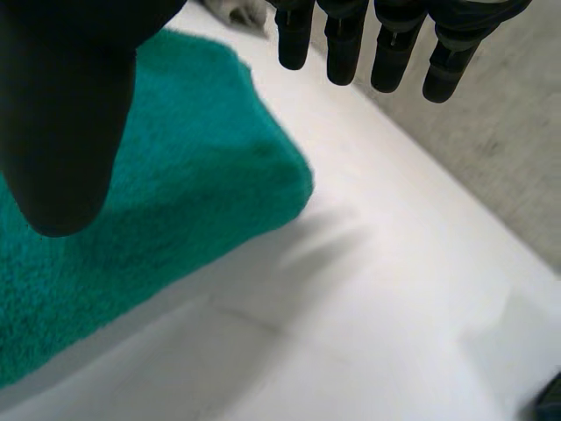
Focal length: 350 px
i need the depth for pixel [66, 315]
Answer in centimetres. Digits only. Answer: 14
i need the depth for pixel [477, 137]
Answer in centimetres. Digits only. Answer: 54
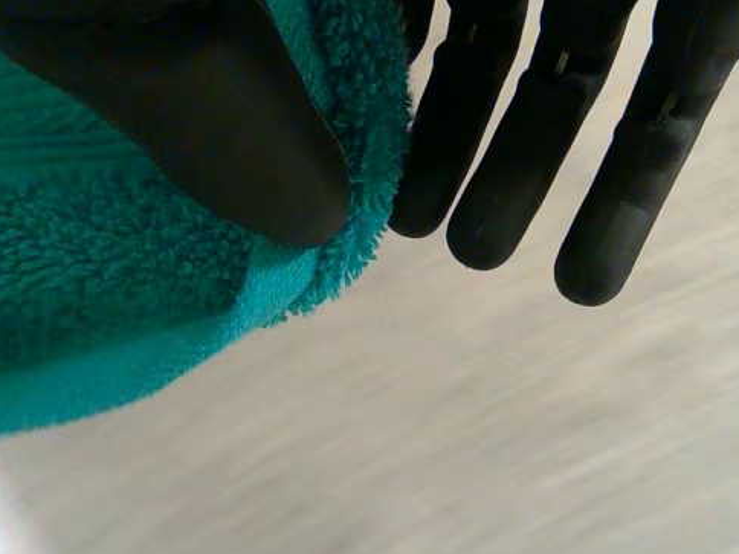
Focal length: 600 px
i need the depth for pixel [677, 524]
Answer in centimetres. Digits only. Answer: 65
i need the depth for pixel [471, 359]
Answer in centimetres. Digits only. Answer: 59
